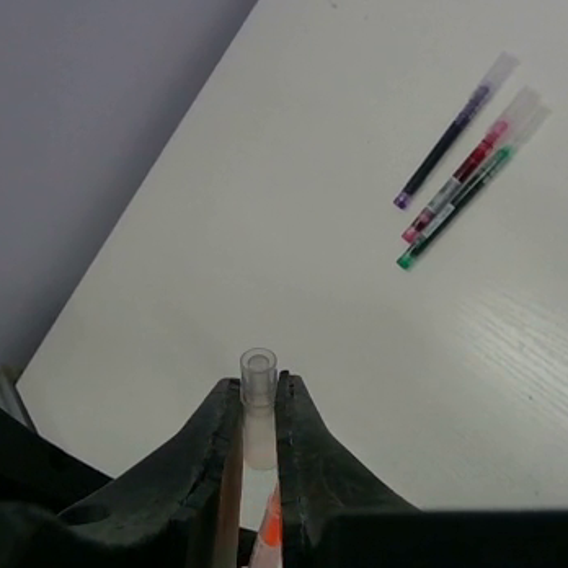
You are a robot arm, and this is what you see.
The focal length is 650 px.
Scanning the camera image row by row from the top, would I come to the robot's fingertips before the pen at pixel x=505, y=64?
no

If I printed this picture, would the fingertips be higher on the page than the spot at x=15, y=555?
yes

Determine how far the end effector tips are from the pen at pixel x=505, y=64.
42.8 cm

